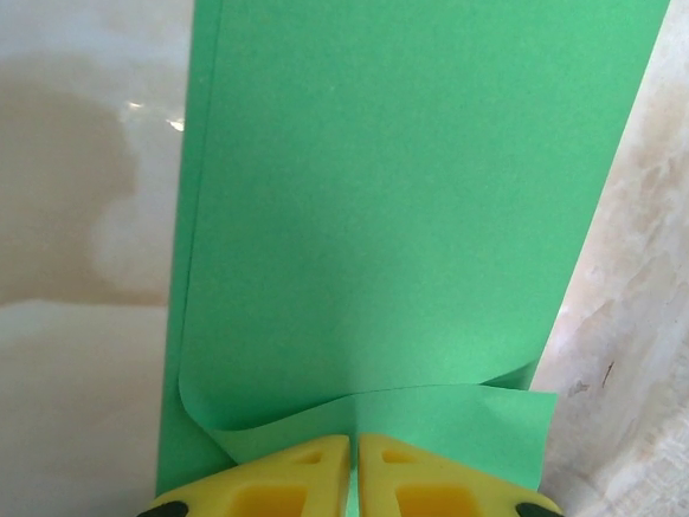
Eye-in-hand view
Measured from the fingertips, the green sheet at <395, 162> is 0.057m away.
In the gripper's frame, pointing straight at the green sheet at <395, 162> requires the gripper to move up.
